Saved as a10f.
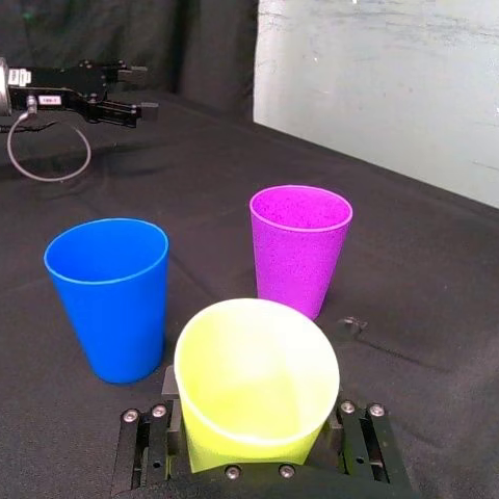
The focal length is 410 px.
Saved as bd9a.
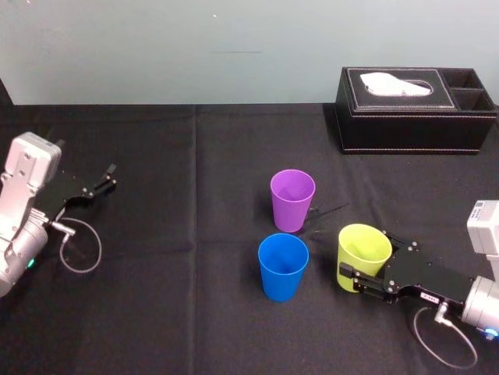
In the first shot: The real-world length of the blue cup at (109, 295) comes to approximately 0.095 m.
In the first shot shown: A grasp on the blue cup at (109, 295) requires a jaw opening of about 0.053 m.
